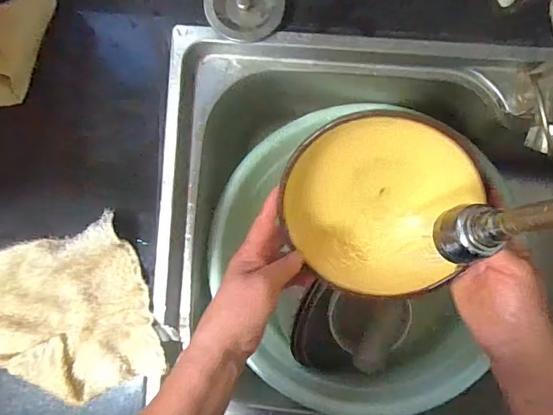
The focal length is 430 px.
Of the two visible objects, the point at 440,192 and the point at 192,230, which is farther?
the point at 192,230

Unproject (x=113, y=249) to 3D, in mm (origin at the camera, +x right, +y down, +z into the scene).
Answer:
(-165, 44, 465)

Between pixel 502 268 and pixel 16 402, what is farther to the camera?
pixel 16 402

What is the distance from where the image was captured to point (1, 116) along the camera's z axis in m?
0.499

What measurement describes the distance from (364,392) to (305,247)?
191 millimetres

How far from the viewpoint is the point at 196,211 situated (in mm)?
493

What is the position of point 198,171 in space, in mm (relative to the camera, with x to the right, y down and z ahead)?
(-83, -40, 489)

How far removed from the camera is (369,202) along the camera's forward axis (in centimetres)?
42.6

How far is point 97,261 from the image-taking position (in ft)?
1.558

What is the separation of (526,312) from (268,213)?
0.224 metres

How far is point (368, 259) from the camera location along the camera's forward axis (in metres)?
0.430

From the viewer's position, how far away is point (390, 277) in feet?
1.399

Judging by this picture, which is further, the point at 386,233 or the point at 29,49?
the point at 29,49

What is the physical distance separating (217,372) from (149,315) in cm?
16.1

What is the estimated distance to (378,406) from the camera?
0.463 m

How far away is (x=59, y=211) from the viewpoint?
53.4cm

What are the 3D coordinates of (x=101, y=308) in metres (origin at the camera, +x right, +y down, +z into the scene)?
(-0.182, 0.108, 0.479)

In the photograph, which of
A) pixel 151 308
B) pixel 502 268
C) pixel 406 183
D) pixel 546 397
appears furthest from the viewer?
pixel 151 308

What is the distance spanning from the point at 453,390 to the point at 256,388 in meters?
0.220

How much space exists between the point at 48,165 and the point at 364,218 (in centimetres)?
36.9

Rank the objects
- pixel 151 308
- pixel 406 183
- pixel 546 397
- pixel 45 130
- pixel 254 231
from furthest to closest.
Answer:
1. pixel 45 130
2. pixel 151 308
3. pixel 406 183
4. pixel 254 231
5. pixel 546 397

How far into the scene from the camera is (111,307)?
1.547ft

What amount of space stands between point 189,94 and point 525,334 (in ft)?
1.319
